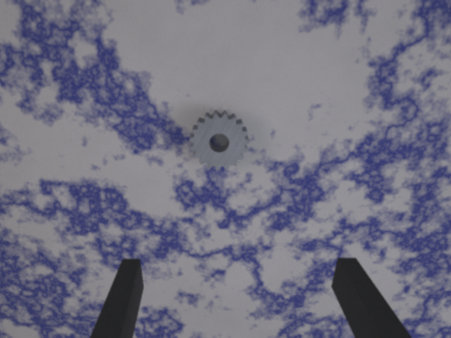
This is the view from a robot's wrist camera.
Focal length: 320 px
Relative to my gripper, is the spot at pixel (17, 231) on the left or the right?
left
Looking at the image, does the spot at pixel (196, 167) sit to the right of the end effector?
nope
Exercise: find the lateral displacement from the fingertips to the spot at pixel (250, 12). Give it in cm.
right 1.5
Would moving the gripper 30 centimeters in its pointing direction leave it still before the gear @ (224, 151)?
nope
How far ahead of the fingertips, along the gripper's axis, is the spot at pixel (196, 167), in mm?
121
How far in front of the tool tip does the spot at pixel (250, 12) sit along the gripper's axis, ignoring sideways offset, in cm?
12.5
